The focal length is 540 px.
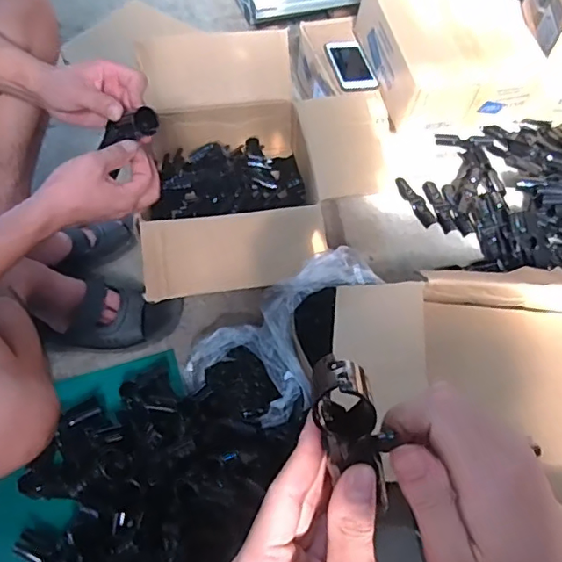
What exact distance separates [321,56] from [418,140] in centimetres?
28.3

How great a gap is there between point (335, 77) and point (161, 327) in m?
0.62

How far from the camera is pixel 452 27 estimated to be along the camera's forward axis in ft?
3.50

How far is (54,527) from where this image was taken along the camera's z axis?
0.75m

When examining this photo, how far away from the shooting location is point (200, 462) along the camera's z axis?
71.8 centimetres

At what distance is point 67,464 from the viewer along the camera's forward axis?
0.74 metres

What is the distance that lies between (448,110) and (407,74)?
12.3cm

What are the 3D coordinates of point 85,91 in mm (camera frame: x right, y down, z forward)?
(-224, -217, 622)

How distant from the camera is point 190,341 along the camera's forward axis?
947 mm

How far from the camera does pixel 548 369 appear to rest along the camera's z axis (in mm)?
817

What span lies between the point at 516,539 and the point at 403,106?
890 mm

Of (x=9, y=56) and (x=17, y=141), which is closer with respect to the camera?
(x=9, y=56)

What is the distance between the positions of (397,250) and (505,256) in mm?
198

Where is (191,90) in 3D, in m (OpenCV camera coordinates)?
(-0.178, -0.379, 1.081)

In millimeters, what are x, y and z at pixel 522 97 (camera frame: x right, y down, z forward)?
(469, -356, 1055)

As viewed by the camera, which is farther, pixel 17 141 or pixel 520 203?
pixel 520 203

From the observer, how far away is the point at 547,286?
2.808 ft

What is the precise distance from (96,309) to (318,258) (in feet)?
1.24

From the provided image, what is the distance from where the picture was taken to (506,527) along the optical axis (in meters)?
0.25

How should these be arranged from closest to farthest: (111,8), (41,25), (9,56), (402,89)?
(9,56)
(41,25)
(402,89)
(111,8)

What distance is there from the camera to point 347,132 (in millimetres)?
984

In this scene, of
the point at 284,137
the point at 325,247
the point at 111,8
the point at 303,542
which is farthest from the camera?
the point at 111,8
